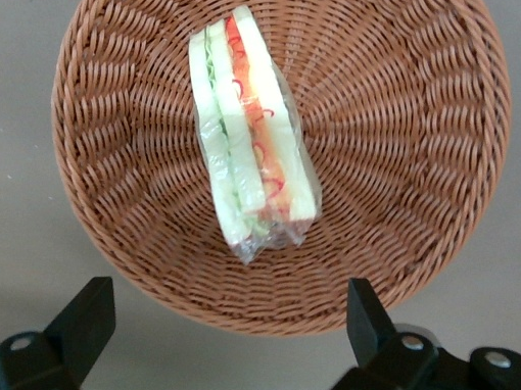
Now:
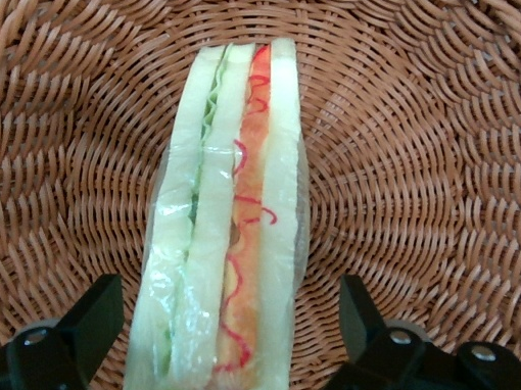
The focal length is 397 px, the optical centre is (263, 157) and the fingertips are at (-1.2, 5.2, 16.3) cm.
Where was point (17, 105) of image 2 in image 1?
[92, 123]
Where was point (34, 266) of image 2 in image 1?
[144, 229]
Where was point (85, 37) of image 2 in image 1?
[114, 62]
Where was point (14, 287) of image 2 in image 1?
[137, 244]
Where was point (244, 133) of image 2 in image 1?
[236, 73]
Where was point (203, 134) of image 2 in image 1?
[212, 85]
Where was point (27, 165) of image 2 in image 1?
[112, 163]
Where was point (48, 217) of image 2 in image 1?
[138, 195]
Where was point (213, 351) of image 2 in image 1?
[262, 191]
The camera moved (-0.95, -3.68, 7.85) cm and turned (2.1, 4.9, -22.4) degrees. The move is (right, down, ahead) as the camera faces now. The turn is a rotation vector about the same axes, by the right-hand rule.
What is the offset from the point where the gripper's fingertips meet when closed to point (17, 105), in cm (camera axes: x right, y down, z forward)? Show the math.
Match in image 1: (92, 123)
Lens distortion: small
Without the rotation = (92, 123) rotated by (-2.1, -4.9, 22.4) degrees = (76, 65)
Disparity in x = 76 - 17 = 59 px
Pixels from centre = 76 - 263 = -187 px
Depth = (focal length × move right - pixels from centre × move ahead) / disparity = (397 × (-0.95) - (-187) × 7.85) / 59 = (-377.15 - (-1467.95)) / 59 = 1090.8 / 59 = 18.5 cm
Right of the camera = (x - centre x) × depth / focal length = (17 - 263) × 18.5 / 397 = -11.5 cm
Down from the camera = (y - centre y) × depth / focal length = (105 - 157) × 18.5 / 397 = -2.4 cm
Offset = (right, down, depth) - fingertips = (-11.5, -2.4, 18.5) - (-1.2, 5.2, 16.3) = (-10.3, -7.6, 2.2) cm
Between the fingers? no
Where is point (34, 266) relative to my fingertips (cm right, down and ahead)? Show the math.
Match in image 1: (144, 229)
Lens distortion: small
Without the rotation = (144, 229) rotated by (-2.1, -4.9, 22.4) degrees = (84, 187)
Disparity in y = 187 - 266 = -79 px
Pixels from centre = 187 - 157 = 30 px
Depth = (focal length × move down - pixels from centre × move ahead) / disparity = (397 × (-3.68) - 30 × 7.85) / (-79) = (-1460.96 - 235.5) / (-79) = -1696.46 / (-79) = 21.5 cm
Right of the camera = (x - centre x) × depth / focal length = (34 - 263) × 21.5 / 397 = -12.4 cm
Down from the camera = (y - centre y) × depth / focal length = (266 - 157) × 21.5 / 397 = 5.9 cm
Offset = (right, down, depth) - fingertips = (-12.4, 5.9, 21.5) - (-1.2, 5.2, 16.3) = (-11.2, 0.7, 5.2) cm
Between the fingers? no
